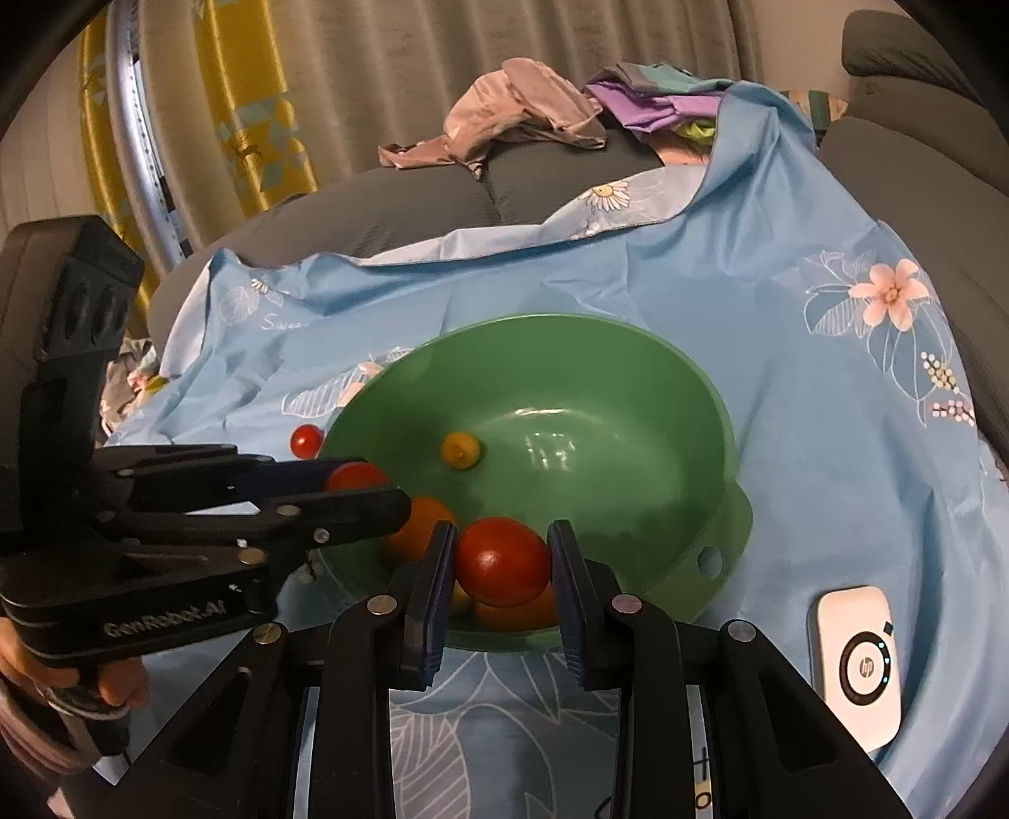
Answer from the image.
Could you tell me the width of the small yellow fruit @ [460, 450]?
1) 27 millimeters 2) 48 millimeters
1
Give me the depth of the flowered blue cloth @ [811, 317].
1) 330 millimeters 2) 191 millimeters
1
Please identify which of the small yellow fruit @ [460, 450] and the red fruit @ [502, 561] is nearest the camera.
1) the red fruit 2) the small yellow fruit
1
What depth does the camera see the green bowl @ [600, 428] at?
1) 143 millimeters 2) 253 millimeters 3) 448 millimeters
2
